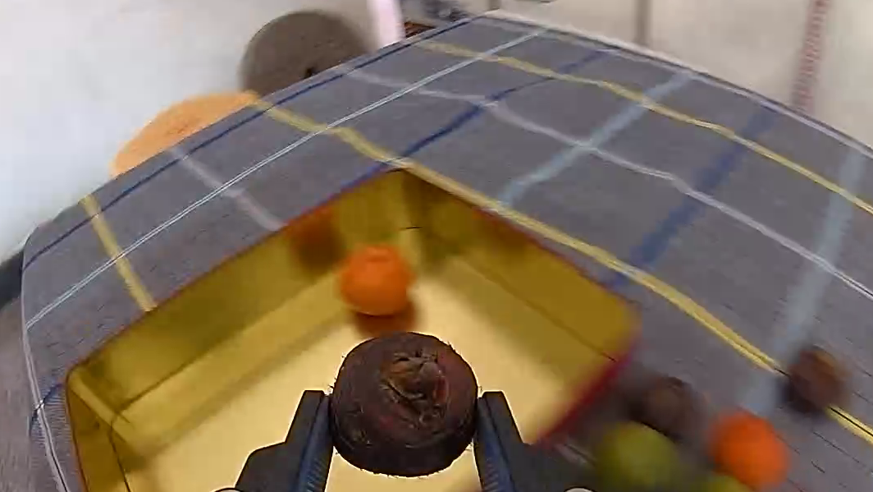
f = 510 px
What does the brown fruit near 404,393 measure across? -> roughly 3.2 cm
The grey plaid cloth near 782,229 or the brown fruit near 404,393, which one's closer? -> the brown fruit
